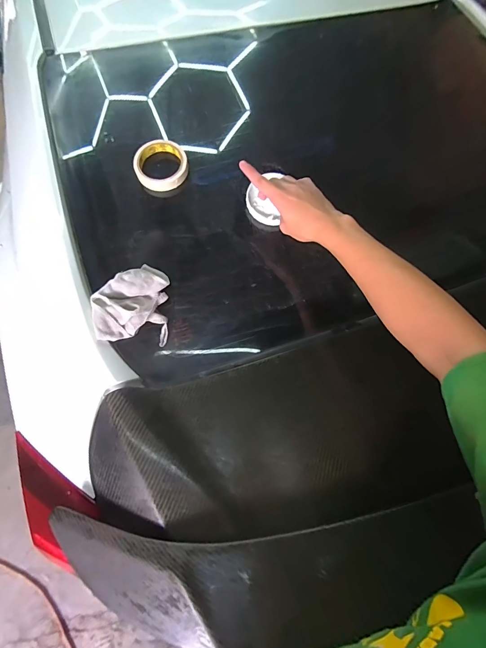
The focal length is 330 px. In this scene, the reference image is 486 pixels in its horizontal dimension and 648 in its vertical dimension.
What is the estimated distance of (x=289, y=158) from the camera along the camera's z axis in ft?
3.757

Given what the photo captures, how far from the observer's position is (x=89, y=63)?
1.020 metres

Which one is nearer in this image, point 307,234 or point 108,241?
point 307,234

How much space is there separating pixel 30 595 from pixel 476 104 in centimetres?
214.3

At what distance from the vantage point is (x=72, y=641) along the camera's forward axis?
41.61 inches

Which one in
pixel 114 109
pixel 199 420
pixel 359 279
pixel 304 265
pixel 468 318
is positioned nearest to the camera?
pixel 468 318

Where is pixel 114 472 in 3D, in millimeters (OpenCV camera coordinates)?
(-182, 211, 472)

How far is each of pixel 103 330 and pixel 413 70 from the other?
1.425 metres

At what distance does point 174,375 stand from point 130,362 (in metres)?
0.072

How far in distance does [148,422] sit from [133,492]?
0.093m

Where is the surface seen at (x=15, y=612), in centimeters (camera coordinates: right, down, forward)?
(-74.1, 94.2, 108.4)

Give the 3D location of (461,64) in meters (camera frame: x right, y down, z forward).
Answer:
(0.681, -0.807, 1.033)

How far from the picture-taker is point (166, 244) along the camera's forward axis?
22.42 inches

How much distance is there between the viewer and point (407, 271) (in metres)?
0.400

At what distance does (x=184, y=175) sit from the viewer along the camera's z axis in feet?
1.957

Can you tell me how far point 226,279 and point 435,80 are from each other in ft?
3.866

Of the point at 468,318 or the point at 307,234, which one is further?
the point at 307,234

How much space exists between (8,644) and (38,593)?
0.134 m

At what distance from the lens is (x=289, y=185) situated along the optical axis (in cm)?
50.6

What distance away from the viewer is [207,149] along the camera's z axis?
1453 mm

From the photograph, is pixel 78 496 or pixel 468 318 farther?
pixel 78 496

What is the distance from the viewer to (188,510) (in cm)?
44.3

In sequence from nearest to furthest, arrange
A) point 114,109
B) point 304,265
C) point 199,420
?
point 199,420, point 304,265, point 114,109
